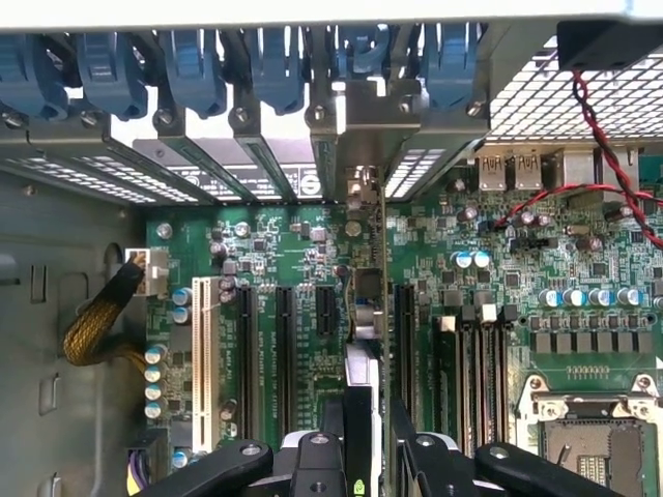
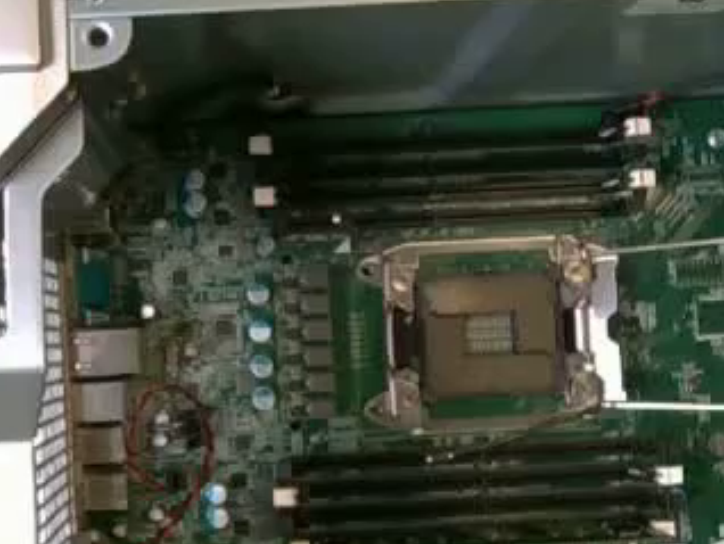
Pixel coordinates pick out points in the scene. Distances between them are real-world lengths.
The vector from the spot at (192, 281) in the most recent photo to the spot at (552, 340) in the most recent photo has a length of 0.146 m.
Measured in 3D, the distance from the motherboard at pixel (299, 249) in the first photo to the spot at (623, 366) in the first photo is 0.180 m.
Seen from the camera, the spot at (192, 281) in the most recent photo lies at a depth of 0.356 m.
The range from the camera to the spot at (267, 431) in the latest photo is 0.356 m.
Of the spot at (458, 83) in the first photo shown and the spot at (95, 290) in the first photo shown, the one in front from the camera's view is the spot at (458, 83) in the first photo shown.
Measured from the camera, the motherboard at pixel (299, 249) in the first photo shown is 0.217 m away.
